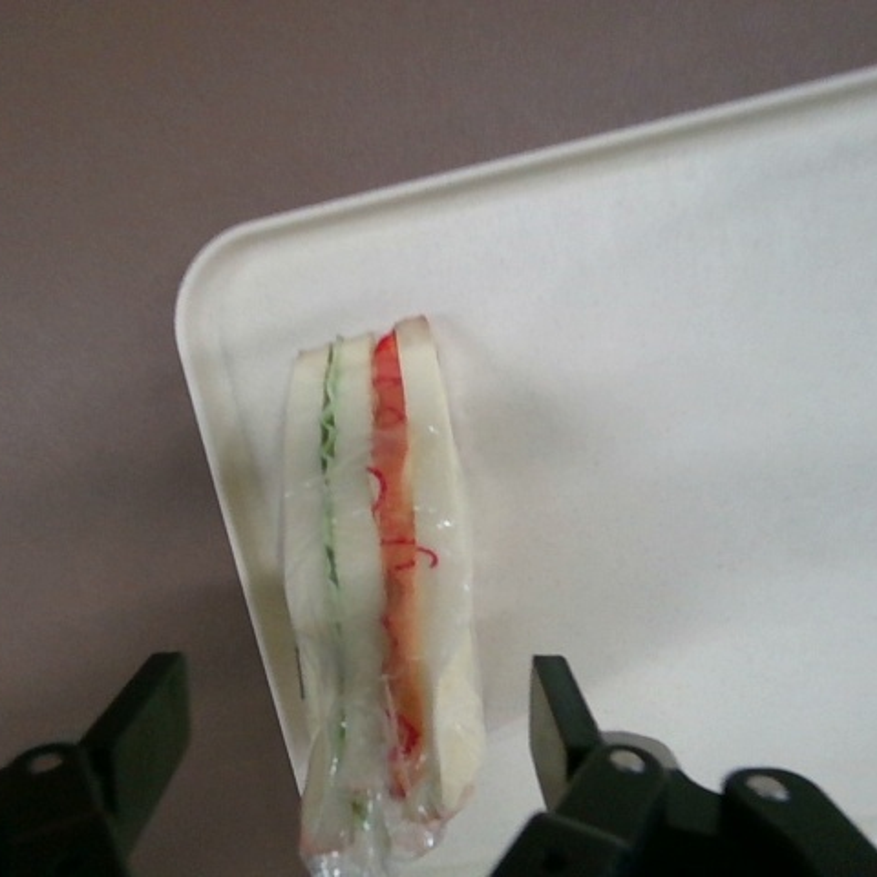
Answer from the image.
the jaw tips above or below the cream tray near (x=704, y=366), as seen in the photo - Below.
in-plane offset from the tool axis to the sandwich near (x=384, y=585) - Right: 4 mm, then up: 13 mm.
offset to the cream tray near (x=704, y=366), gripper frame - Right: 106 mm, then up: 67 mm, then forward: 77 mm.
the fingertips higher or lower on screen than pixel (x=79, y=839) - Higher.
